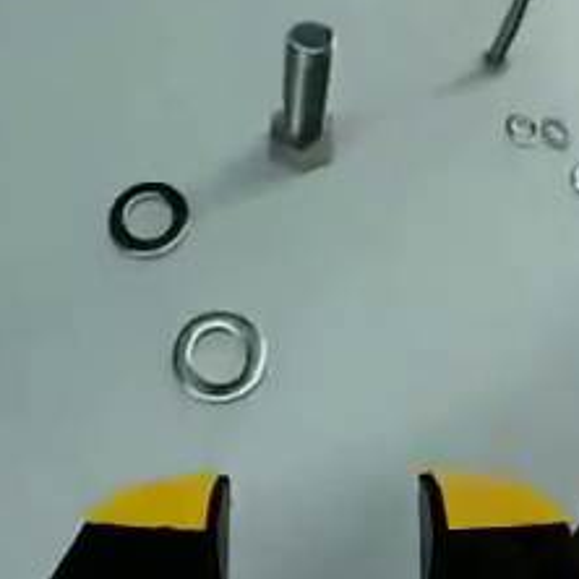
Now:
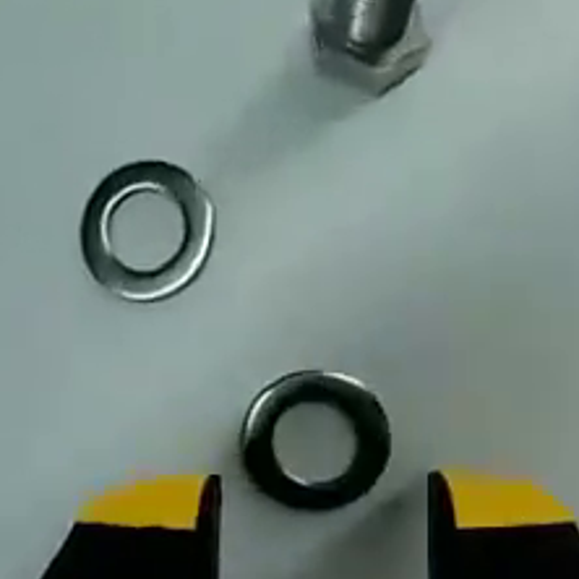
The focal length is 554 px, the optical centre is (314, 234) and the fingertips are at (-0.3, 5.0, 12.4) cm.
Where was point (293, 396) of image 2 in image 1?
[211, 327]
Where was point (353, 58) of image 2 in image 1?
[291, 147]
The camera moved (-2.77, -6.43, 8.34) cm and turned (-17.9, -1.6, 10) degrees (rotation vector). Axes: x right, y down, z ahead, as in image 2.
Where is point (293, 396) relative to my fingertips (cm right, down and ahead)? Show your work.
In image 1: (211, 327)
Lens distortion: small
Corrected for the turn = (211, 327) rotated by (17.9, 1.6, -10) degrees = (230, 168)
Parallax in y = 168 - 396 = -228 px
Pixels from centre = 168 - 234 = -66 px
Depth = (focal length * move down - pixels from centre * move ahead) / parallax = (554 * (-6.43) - (-66) * 8.34) / (-228) = (-3562.22 - (-550.44)) / (-228) = -3011.78 / (-228) = 13.2 cm
Right of the camera = (x - centre x) * depth / focal length = (293 - 314) * 13.2 / 554 = -0.5 cm
Down from the camera = (y - centre y) * depth / focal length = (396 - 234) * 13.2 / 554 = 3.9 cm
Offset = (right, down, depth) - fingertips = (-0.5, 3.9, 13.2) - (-0.3, 5.0, 12.4) = (-0.2, -1.1, 0.8) cm
Would closing now pinch that exact spot? maybe
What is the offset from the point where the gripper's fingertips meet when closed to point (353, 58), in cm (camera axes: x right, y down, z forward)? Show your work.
In image 1: (291, 147)
Lens distortion: small
Corrected for the turn = (291, 147) rotated by (17.9, 1.6, -10) degrees = (272, -40)
Parallax in y = -40 - 58 = -98 px
Pixels from centre = -40 - 234 = -274 px
Depth = (focal length * move down - pixels from centre * move ahead) / parallax = (554 * (-6.43) - (-274) * 8.34) / (-98) = (-3562.22 - (-2285.16)) / (-98) = -1277.06 / (-98) = 13.0 cm
Right of the camera ~ 0.9 cm
Down from the camera ~ -4.3 cm
Offset = (right, down, depth) - fingertips = (0.9, -4.3, 13.0) - (-0.3, 5.0, 12.4) = (1.2, -9.3, 0.6) cm
Would closing now pinch that exact spot? no
